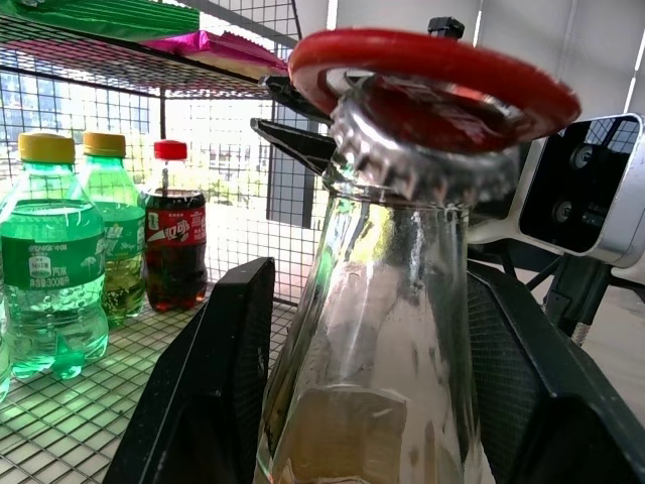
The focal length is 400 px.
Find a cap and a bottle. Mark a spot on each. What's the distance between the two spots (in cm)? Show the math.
Cap: pixel (38, 146), depth ≈ 23.7 cm
Bottle: pixel (52, 232), depth ≈ 23.9 cm
Offset across the image ≈ 5.2 cm
Depth offset = 23.9 − 23.7 = 0.2 cm
Straight-line distance = √(offset across the image² + depth offset²) = √(5.2² + 0.2²) = 5.2 cm
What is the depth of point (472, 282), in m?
0.08
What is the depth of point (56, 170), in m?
0.25
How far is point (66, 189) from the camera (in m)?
0.25
